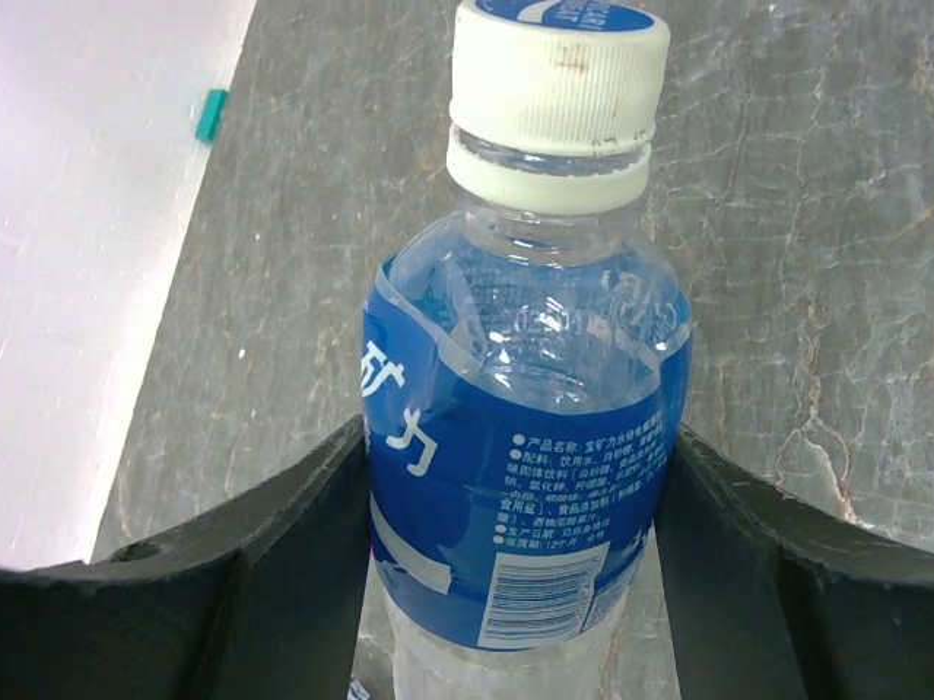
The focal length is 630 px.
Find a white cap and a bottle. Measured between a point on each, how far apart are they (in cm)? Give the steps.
White cap: pixel (556, 59), depth ≈ 7.9 cm
Bottle: pixel (527, 327), depth ≈ 9.8 cm
Difference across the image ≈ 3.3 cm
Depth difference = 9.8 - 7.9 = 1.9 cm
Total distance = sqrt(difference across the image^2 + depth difference^2) = sqrt(3.3^2 + 1.9^2) = 3.8 cm
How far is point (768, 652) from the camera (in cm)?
7.7
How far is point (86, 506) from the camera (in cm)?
58.8
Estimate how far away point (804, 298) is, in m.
0.268
